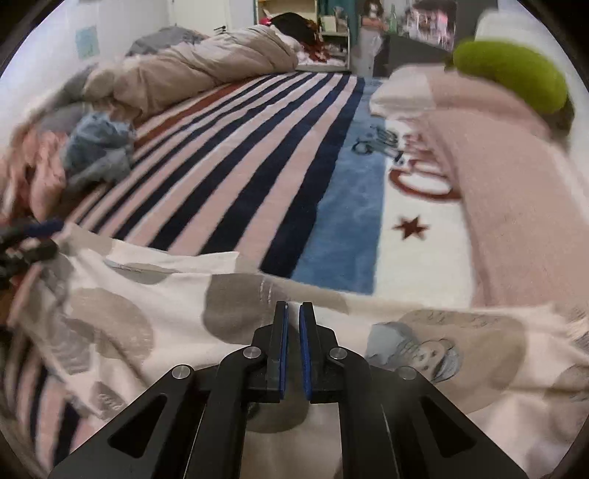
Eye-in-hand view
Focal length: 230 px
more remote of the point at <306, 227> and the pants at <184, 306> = the point at <306, 227>
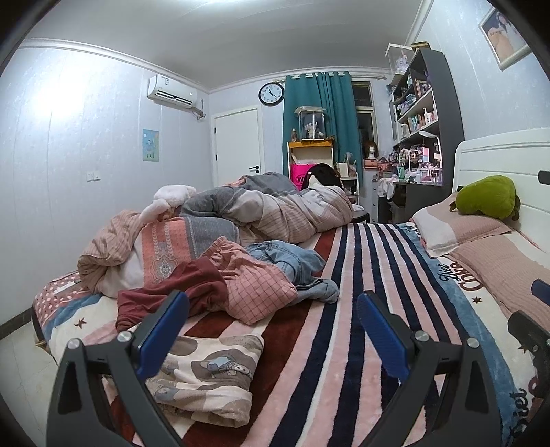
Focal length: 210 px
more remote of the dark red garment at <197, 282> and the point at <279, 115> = the point at <279, 115>
